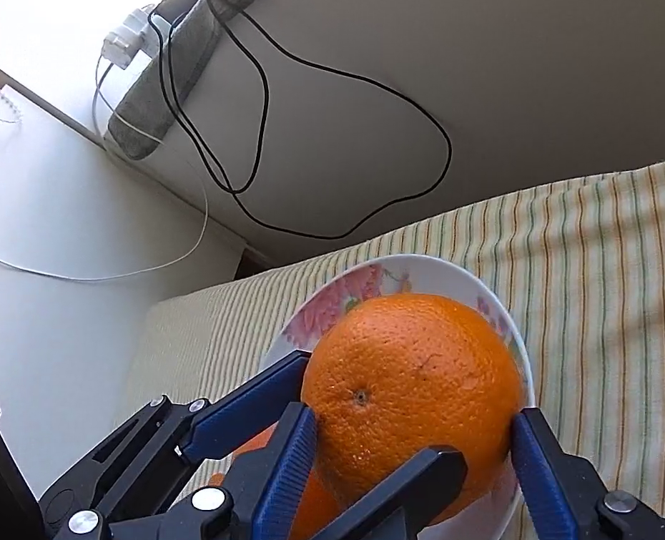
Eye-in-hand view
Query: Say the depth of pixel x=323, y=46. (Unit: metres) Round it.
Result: 0.37 metres
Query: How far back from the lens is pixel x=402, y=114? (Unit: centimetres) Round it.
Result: 42 centimetres
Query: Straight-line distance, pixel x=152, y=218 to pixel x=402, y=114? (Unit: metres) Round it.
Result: 0.42 metres
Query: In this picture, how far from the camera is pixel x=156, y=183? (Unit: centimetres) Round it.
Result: 66 centimetres
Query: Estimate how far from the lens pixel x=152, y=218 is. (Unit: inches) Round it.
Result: 26 inches
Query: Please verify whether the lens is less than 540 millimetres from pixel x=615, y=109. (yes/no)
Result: yes
